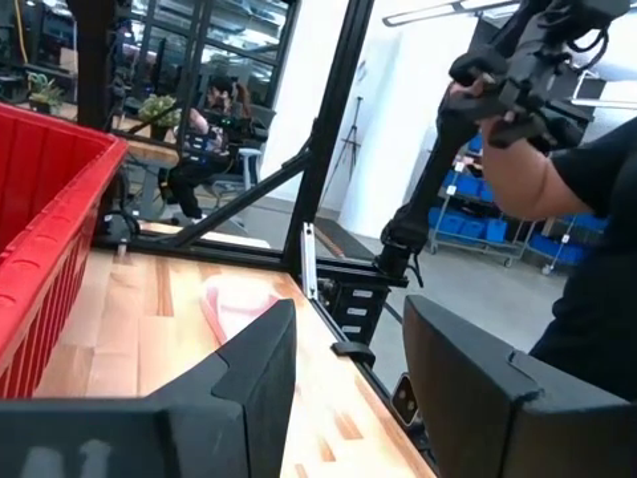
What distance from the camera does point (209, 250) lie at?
81.5 cm

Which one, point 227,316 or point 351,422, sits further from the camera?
point 227,316

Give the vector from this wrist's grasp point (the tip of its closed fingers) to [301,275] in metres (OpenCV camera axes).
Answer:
(-0.042, 0.051, 0.726)

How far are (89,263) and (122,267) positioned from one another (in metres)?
0.05

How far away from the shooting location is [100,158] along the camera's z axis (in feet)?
1.37

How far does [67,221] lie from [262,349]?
20.3 cm

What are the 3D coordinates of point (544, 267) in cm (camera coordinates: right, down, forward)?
(308.9, 39.1, 586.6)

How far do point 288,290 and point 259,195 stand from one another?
184 millimetres

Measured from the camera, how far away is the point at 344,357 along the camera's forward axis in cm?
59.9

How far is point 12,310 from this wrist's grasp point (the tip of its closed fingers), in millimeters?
117

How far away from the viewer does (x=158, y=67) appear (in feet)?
11.51

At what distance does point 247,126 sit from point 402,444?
2.13 meters

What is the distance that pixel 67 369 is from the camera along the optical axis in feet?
1.38

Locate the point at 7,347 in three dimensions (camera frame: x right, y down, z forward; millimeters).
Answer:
(-96, 33, 130)

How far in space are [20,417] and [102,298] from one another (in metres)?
0.60

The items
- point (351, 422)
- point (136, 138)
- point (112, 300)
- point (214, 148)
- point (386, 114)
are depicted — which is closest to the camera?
point (351, 422)

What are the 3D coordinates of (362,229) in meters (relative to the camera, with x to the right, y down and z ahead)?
(0.535, -0.120, 5.240)

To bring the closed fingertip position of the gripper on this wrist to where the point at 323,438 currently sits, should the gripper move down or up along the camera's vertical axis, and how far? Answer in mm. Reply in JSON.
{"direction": "down", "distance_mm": 182}

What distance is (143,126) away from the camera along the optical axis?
7.240ft

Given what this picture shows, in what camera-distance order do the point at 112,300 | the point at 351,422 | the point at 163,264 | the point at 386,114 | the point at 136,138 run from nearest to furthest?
1. the point at 351,422
2. the point at 112,300
3. the point at 163,264
4. the point at 136,138
5. the point at 386,114

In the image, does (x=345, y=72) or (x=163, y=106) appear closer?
(x=345, y=72)

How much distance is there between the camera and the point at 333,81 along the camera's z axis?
0.77 meters

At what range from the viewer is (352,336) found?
0.96m

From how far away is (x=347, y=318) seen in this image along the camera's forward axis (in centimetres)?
94.3

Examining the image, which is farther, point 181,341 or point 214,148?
point 214,148

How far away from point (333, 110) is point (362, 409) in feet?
1.70

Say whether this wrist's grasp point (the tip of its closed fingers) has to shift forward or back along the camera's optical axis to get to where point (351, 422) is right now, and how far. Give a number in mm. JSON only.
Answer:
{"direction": "forward", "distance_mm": 359}
